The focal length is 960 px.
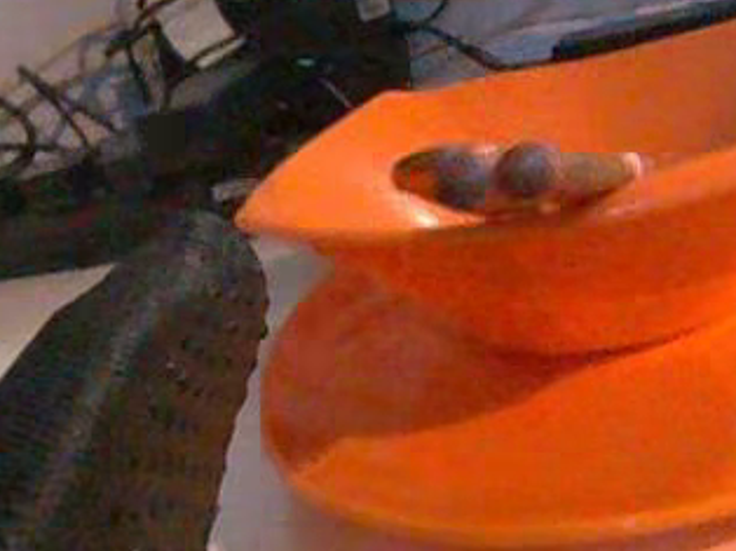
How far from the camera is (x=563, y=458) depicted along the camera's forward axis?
20.5 centimetres

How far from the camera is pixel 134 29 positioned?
647 millimetres

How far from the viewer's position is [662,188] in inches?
7.02

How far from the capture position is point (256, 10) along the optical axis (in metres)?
0.624

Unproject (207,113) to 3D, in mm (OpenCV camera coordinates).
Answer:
(-74, -76, 448)

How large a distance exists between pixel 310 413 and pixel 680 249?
0.104 m

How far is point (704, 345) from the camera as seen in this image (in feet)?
0.753

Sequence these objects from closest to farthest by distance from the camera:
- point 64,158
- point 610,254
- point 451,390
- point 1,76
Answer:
point 610,254, point 451,390, point 64,158, point 1,76

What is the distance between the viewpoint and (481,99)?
0.345m

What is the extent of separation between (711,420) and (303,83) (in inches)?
16.95

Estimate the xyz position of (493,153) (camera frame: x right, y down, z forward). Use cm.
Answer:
(2.0, -2.0, 15.0)

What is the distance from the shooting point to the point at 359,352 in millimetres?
277

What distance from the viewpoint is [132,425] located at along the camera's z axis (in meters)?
0.075

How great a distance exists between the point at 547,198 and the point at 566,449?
7.2 centimetres

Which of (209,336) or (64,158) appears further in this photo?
(64,158)

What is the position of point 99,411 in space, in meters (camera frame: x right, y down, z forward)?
(-0.019, 0.010, 0.072)

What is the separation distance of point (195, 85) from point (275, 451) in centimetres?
29.1

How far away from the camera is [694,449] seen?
19.1cm

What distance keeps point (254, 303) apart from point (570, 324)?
0.465ft

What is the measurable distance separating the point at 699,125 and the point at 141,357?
26.4 centimetres

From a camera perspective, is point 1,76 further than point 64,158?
Yes

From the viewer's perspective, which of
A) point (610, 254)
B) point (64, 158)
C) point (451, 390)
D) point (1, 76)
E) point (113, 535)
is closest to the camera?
point (113, 535)
